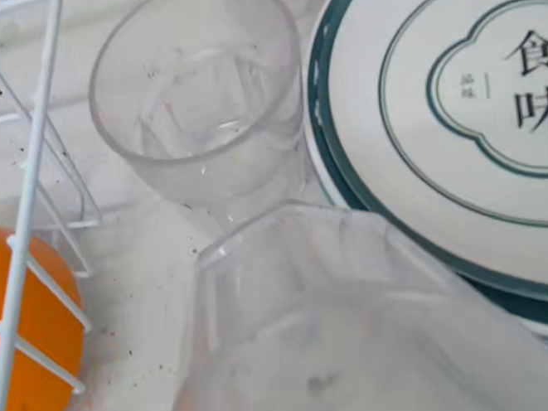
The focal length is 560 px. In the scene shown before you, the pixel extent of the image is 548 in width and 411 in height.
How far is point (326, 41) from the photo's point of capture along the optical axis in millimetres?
259

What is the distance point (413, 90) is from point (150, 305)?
0.493 feet

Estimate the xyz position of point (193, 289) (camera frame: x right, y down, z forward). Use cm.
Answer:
(-3.8, 3.6, 24.7)

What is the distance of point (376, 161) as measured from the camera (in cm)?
23.9

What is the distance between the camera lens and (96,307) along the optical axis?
10.67 inches

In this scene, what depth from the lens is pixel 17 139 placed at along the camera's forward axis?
32.9cm

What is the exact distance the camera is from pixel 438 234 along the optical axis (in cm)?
22.0

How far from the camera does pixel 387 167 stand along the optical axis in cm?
23.9

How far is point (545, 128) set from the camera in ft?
0.786

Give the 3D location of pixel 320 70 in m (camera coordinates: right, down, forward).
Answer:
(0.017, -0.055, 0.254)

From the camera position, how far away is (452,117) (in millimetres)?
249

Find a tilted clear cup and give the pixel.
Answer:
[410,406]
